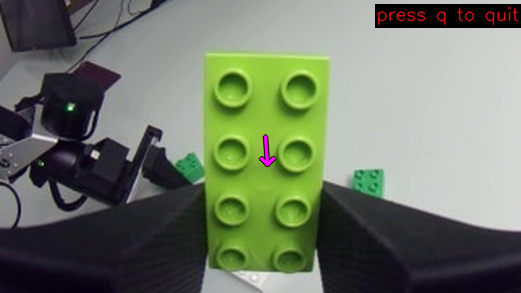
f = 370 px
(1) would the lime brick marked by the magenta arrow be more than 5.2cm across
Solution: No.
